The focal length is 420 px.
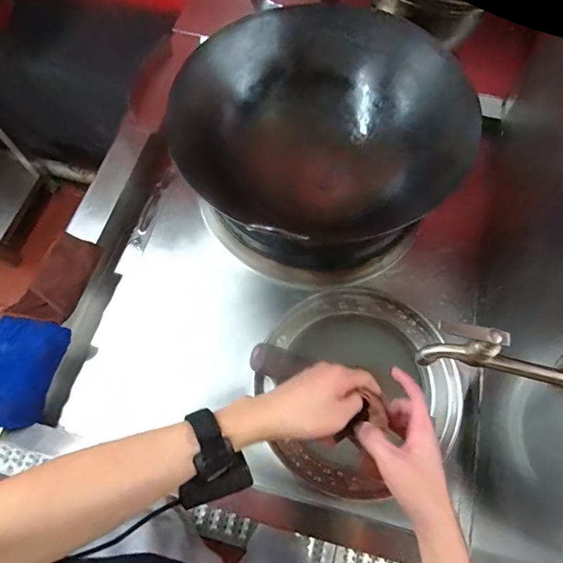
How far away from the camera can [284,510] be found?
2.176ft

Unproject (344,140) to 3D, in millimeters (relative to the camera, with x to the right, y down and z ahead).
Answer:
(124, -275, 803)

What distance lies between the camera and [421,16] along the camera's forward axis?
2.841ft

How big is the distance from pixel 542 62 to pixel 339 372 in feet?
2.546

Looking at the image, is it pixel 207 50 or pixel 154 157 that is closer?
pixel 207 50

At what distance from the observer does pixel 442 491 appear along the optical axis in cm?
40.3

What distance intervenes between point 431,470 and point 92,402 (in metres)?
0.584

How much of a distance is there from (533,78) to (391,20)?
0.334 meters

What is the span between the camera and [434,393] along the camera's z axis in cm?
66.3

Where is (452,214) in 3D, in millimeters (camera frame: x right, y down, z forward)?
(391, -154, 942)

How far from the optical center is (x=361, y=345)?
73.6cm

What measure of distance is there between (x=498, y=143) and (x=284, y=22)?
51.7cm

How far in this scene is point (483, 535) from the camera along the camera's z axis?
0.567 metres

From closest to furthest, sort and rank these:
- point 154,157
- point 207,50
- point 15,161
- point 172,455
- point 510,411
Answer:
point 172,455 < point 510,411 < point 207,50 < point 154,157 < point 15,161

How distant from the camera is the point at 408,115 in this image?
0.732 meters

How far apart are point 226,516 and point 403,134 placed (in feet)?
4.037

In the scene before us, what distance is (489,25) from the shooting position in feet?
2.732

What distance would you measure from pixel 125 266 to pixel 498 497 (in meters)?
0.724

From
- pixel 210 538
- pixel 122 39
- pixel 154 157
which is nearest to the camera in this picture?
pixel 154 157

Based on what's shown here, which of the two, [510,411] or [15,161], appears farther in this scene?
[15,161]

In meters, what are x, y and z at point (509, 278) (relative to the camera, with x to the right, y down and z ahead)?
(0.421, -0.006, 0.759)

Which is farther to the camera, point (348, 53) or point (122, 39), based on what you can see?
point (122, 39)

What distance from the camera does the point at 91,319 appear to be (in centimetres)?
78.4
